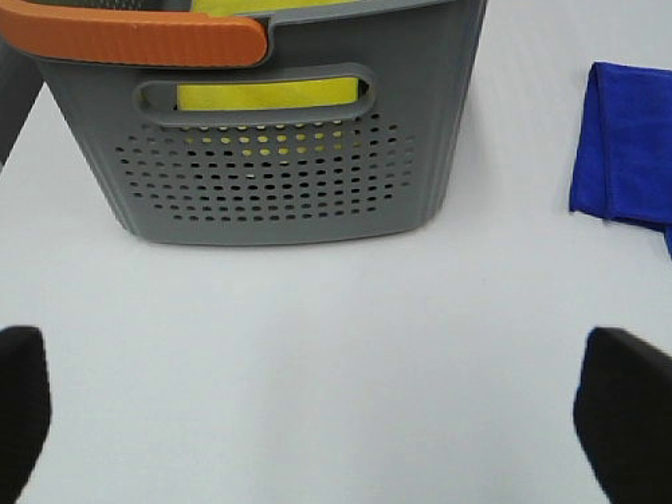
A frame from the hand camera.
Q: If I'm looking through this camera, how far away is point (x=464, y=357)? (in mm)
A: 373
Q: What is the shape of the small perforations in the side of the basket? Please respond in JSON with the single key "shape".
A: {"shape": "oval"}
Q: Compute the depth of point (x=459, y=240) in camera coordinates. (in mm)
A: 416
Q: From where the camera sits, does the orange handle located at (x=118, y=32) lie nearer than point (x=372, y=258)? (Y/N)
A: Y.
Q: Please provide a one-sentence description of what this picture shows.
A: A grey plastic basket with an orange handle and yellow contents stands on a white surface near a piece of blue fabric, with two dark gripper fingers visible at the lower edges of the view.
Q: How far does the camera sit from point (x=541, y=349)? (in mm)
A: 373
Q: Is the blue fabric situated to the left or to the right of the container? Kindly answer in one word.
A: Right
